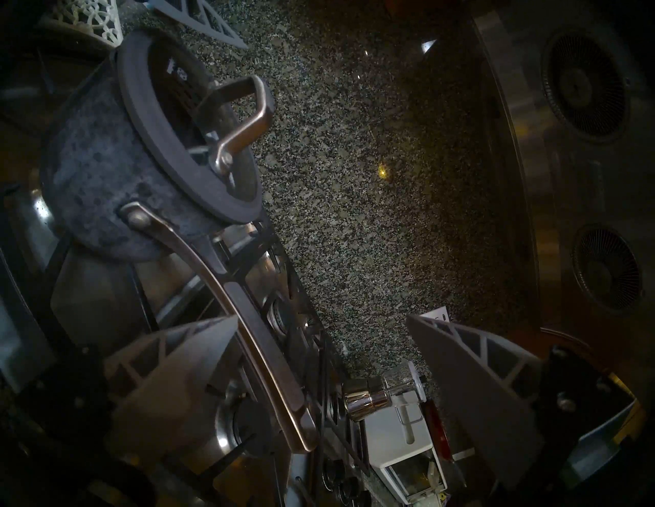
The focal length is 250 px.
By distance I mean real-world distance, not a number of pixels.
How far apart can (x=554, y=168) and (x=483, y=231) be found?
22.2 centimetres

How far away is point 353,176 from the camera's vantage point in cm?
57.7

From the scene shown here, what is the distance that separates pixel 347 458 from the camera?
1.446ft

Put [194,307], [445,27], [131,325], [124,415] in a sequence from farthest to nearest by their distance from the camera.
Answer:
[445,27] > [194,307] > [131,325] > [124,415]

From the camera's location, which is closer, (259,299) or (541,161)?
(259,299)

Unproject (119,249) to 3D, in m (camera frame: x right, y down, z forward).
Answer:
(-0.130, -0.002, 0.144)

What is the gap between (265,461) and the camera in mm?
247

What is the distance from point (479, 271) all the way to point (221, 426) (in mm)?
681

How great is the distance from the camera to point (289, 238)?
63.0 centimetres

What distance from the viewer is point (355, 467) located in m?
0.457

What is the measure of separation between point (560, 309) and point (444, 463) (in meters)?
0.566

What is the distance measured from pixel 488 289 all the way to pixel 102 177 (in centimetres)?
81.0

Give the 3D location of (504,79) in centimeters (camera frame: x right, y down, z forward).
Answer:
(38.8, -36.9, 43.7)

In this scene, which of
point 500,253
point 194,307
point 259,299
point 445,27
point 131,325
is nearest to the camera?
point 131,325

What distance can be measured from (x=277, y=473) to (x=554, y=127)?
749 millimetres

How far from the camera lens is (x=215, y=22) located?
11.4cm

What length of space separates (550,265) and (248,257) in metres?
0.720

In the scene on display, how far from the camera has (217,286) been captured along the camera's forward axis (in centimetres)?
14.2

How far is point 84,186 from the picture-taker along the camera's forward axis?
0.113 metres

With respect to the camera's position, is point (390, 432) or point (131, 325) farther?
point (390, 432)

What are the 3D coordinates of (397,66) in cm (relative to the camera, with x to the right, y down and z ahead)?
(16.2, -40.6, 49.6)

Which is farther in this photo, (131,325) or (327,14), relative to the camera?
(327,14)

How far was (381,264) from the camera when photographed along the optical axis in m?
0.646
